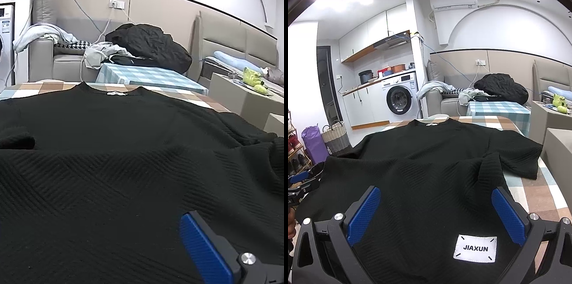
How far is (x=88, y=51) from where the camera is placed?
5.764ft

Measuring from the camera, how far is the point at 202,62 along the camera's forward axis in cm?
291.2

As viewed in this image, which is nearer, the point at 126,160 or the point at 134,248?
the point at 134,248

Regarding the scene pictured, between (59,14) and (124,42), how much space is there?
3.148ft

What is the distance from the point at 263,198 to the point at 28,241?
1.261 feet

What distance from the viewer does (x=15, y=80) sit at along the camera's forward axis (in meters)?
1.895

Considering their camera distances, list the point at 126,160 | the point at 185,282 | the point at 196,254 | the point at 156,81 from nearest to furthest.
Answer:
the point at 196,254 < the point at 185,282 < the point at 126,160 < the point at 156,81

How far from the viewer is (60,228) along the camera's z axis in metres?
0.225

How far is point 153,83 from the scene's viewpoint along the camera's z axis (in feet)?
4.619

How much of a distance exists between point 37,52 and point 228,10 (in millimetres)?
2933

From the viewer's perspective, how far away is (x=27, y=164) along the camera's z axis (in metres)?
0.260

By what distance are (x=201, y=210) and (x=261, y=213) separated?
12.3cm

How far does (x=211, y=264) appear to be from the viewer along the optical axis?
0.299 feet

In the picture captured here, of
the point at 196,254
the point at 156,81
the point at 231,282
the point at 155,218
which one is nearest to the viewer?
the point at 231,282

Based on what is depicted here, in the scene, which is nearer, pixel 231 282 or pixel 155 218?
pixel 231 282

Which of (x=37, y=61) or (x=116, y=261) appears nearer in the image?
(x=116, y=261)

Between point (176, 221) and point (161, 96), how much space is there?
546mm

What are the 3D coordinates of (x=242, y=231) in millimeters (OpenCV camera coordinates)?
(152, 121, 273)

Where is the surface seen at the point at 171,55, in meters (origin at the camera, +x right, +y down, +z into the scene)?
(0.311, -0.820, 1.979)

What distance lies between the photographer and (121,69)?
1.625 m

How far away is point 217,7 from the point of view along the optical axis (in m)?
2.765

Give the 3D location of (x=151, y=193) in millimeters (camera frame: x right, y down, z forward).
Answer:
(14, 74, 310)

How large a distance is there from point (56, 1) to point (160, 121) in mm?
2369
